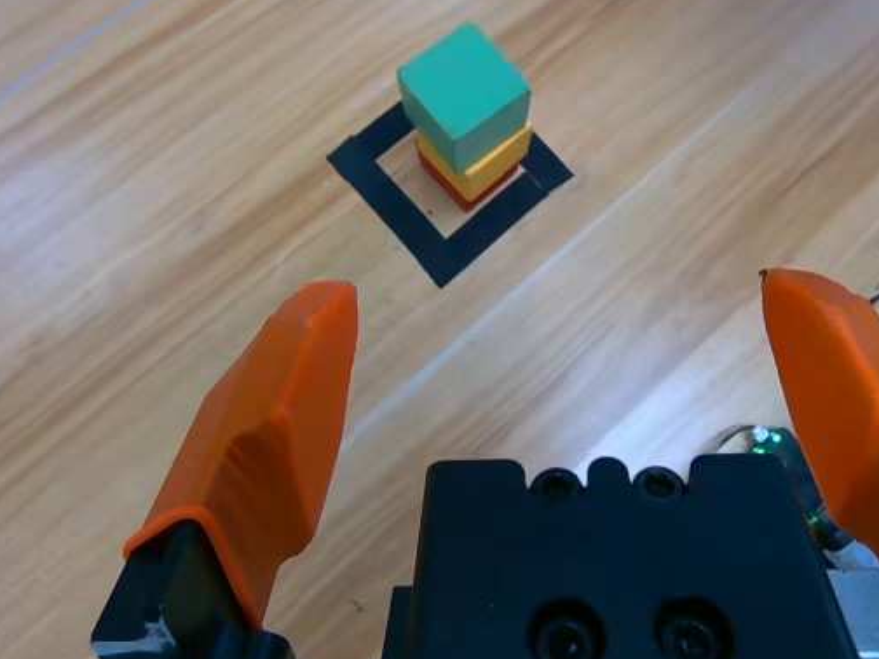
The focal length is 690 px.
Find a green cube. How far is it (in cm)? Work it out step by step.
Location: (464, 96)
Opposite edges: (431, 48), (498, 143)
Size in pixels = sqrt((498 - 431)**2 + (143 - 48)**2) = 116 px
True size ~ 5.0 cm
Depth = focal length * true size / size in pixels = 690 * 5.0 / 116 = 29.7 cm
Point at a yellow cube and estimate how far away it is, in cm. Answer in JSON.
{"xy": [511, 152], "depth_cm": 34.5}
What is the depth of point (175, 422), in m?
0.358
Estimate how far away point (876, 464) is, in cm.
9.8
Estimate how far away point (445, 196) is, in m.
0.394
